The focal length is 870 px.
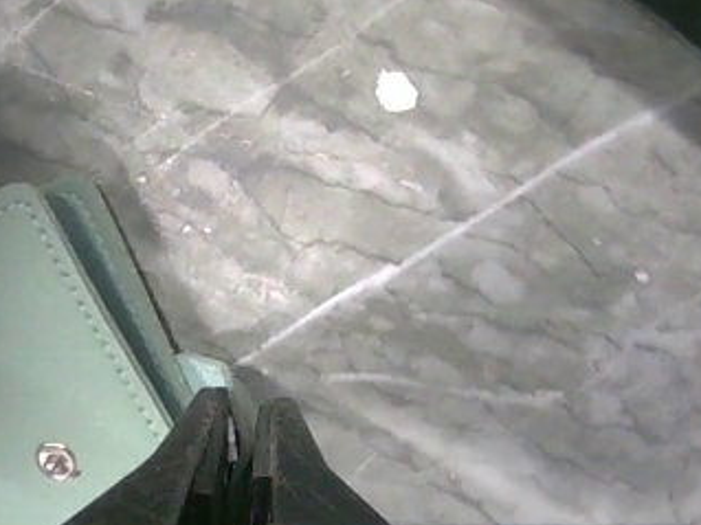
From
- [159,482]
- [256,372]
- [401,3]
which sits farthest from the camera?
[256,372]

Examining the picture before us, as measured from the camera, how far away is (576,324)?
165mm

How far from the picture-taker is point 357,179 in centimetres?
16.2

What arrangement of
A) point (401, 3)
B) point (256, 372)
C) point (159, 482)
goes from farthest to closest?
1. point (256, 372)
2. point (401, 3)
3. point (159, 482)

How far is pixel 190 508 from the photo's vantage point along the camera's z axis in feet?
0.308

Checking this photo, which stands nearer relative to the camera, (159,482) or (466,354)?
(159,482)

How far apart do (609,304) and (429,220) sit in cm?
3.6

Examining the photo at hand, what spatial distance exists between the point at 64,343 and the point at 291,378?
46mm

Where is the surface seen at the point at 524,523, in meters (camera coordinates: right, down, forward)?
(0.037, 0.056, 0.186)

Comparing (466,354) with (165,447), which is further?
(466,354)

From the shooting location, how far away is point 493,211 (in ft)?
0.525

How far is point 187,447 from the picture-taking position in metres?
0.117

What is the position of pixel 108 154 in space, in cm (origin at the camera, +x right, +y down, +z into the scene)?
(-4.7, -2.1, 16.7)

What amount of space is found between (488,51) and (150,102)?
0.062 meters

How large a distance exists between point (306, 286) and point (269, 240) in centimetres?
1.2

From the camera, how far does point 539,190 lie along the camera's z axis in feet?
0.518

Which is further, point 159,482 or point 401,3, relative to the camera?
point 401,3

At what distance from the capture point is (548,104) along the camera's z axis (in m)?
0.153

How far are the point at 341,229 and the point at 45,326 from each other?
6.0cm

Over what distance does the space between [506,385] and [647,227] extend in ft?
0.130

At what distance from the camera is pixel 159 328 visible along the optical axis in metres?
0.175

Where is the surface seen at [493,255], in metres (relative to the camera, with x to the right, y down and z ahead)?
(0.026, -0.001, 0.163)

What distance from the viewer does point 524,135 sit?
155 millimetres
